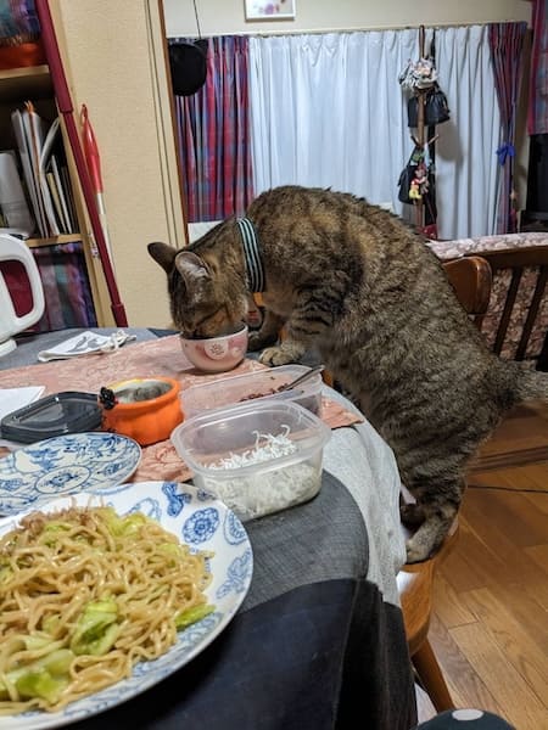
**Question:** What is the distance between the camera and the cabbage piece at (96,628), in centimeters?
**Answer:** ~55.1 centimeters

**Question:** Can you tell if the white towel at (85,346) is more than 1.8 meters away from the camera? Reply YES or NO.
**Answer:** NO

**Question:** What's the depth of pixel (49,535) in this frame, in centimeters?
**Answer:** ~62.4 centimeters

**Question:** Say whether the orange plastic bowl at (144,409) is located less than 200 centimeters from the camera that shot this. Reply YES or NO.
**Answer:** YES

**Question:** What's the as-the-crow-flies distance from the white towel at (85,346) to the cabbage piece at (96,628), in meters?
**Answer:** ~0.698 meters

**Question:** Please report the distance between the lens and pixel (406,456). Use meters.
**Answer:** ~1.258 meters

